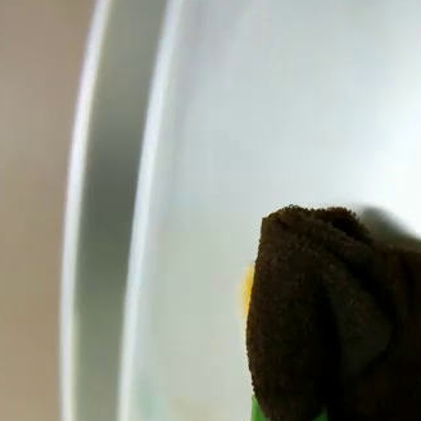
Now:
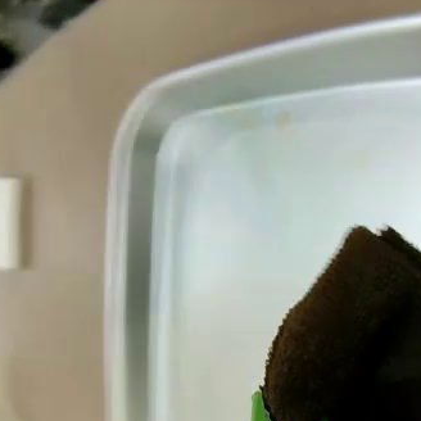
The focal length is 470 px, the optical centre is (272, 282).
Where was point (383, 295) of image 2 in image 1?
moved
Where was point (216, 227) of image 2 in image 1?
[262, 87]
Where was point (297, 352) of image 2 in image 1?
moved
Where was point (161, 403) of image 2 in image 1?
[126, 343]
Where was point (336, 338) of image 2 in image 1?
moved
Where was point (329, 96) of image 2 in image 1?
out of view
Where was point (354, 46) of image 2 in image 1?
out of view
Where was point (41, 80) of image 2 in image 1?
out of view
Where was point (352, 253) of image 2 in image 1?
moved
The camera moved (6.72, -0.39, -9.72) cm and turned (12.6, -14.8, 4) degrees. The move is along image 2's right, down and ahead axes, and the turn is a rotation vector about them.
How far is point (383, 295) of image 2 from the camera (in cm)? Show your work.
Same point in image 1: it moved, so can't triangulate
Depth ≈ 12.2 cm
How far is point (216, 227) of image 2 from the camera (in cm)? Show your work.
Same point in image 1: (262, 87)
Lens distortion: too large to triangulate
Depth ≈ 26.4 cm
